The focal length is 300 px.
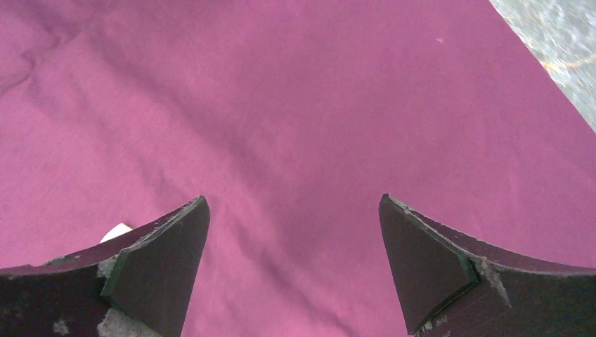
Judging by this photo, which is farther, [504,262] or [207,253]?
[207,253]

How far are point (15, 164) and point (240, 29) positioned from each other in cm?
19.8

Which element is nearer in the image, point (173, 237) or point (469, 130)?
point (173, 237)

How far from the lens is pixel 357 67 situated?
26.1 centimetres

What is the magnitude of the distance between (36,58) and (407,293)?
0.950 feet

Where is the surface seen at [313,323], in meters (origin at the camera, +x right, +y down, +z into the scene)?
(0.014, 0.131, 0.257)

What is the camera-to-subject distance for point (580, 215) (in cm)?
29.6

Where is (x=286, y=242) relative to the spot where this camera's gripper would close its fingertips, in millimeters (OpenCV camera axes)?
(-7, 44, 103)

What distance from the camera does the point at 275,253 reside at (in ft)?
0.826

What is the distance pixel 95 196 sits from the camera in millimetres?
231

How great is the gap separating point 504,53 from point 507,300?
0.302m

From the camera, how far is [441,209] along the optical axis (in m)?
0.274

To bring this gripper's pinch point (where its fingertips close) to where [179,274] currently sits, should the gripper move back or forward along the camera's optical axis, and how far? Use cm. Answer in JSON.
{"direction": "back", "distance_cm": 3.8}

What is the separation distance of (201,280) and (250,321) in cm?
5.4

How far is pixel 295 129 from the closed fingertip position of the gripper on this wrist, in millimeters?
115

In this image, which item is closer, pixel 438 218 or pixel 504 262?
pixel 504 262

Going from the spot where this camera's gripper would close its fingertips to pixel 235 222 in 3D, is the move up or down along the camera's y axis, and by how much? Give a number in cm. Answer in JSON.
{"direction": "down", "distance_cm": 2.7}

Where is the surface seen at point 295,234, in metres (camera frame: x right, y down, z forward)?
(-0.001, 0.054, 0.254)

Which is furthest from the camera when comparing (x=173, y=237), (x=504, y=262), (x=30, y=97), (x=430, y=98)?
(x=430, y=98)

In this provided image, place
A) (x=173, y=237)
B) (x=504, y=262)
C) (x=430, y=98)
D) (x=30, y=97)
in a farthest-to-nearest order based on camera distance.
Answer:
1. (x=430, y=98)
2. (x=30, y=97)
3. (x=173, y=237)
4. (x=504, y=262)

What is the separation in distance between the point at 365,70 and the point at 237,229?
0.174 metres

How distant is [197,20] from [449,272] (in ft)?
0.813

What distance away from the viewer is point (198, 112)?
242mm

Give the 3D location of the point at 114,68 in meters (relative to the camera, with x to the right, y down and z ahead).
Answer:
(-0.140, -0.078, 0.232)

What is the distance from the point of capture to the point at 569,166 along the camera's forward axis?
0.294 meters

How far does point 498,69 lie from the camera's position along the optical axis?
282 millimetres

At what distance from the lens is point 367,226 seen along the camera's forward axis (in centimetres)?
26.4
